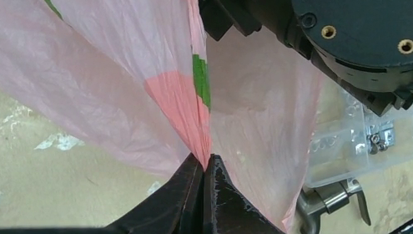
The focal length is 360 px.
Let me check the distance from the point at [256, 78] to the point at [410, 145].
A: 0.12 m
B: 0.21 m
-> B
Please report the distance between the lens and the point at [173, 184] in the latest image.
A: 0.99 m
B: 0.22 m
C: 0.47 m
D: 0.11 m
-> D
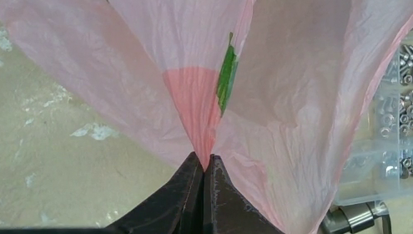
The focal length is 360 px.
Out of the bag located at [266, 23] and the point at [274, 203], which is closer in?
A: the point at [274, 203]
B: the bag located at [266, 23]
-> A
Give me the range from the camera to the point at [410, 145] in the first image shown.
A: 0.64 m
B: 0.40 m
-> B
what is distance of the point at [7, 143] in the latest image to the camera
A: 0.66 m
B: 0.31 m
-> B
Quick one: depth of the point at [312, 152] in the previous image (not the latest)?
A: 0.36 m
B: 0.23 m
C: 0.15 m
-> A
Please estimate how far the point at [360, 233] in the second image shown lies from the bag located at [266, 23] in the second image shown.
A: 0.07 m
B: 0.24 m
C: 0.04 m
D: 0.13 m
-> B
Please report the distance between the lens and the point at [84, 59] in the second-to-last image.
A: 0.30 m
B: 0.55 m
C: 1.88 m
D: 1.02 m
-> A
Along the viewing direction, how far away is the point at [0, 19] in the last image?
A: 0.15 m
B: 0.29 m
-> B
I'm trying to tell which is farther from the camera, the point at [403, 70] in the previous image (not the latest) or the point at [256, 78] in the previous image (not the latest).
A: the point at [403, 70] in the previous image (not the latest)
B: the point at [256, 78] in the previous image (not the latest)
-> B
